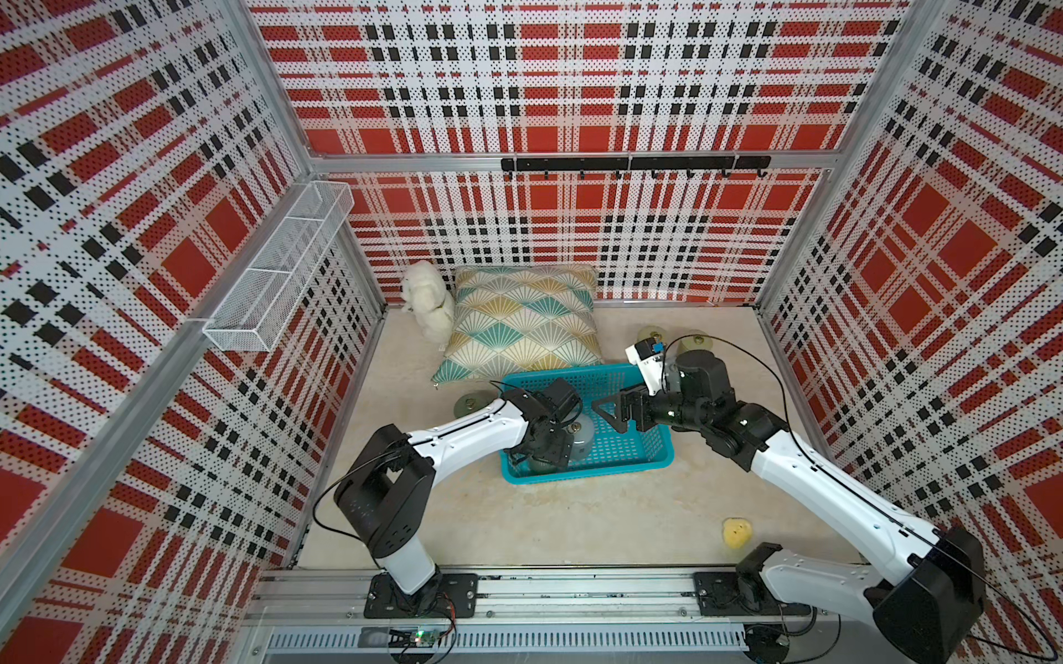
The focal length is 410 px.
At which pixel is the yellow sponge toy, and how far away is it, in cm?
(736, 531), 80.1 cm
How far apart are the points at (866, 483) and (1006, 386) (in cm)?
37.2
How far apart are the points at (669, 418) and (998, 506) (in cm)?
50.9
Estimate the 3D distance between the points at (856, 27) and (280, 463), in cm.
139.9
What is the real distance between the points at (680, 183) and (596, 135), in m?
0.25
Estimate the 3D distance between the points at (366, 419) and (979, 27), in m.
1.38
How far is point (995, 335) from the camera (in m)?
0.62
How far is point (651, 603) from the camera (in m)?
0.74
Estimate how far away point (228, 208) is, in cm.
71.7
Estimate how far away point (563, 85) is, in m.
0.81
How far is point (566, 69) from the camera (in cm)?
78.7
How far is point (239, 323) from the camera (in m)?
0.68
